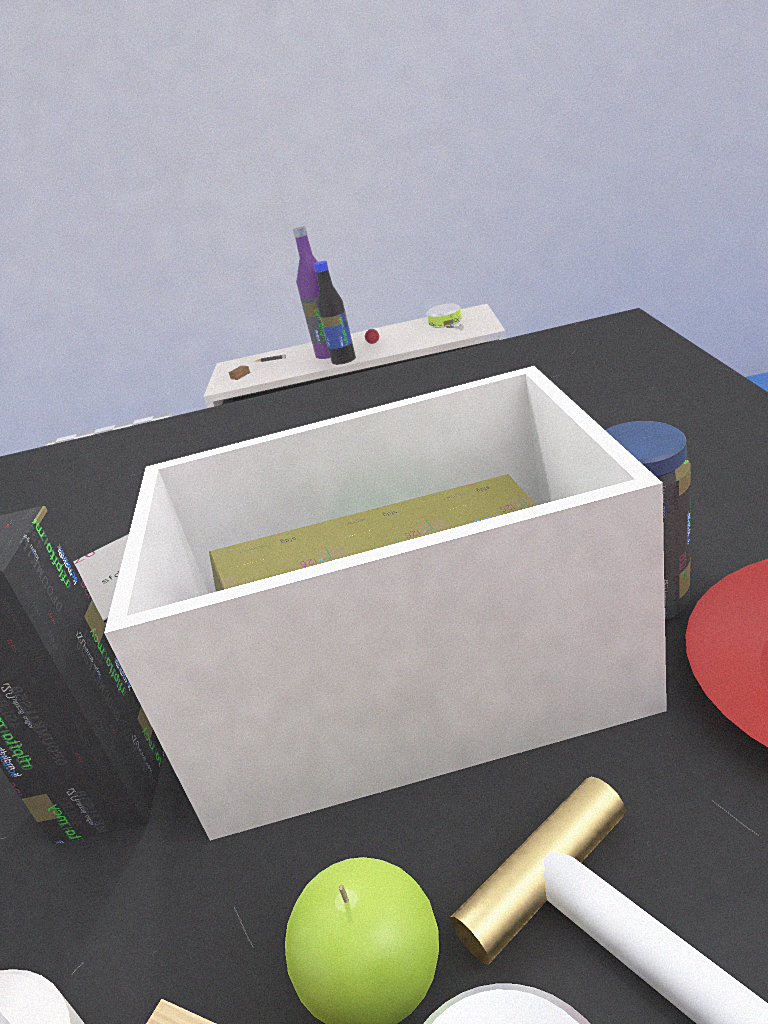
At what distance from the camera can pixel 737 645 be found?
505 millimetres

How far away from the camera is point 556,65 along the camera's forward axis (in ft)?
7.736

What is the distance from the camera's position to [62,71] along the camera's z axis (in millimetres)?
2287

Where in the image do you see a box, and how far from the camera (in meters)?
(66, 694), 0.428 meters

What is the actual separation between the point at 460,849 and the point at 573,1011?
0.181 metres

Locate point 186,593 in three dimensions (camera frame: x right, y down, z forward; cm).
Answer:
(-14.0, 5.8, 53.3)

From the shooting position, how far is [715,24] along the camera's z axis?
2.328m

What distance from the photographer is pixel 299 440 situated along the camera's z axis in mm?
556

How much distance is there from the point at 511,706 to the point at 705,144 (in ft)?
8.641

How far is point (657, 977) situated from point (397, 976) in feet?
0.381

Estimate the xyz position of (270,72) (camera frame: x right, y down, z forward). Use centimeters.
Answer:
(-35.0, -135.5, 232.1)

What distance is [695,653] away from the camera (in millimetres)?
490

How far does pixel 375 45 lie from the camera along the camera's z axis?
230.2cm

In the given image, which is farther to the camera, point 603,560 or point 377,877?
point 603,560

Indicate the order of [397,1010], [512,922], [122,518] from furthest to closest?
1. [122,518]
2. [512,922]
3. [397,1010]

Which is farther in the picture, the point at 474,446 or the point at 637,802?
the point at 474,446

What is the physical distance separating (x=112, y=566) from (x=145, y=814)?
0.230 meters

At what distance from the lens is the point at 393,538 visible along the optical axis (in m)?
0.488
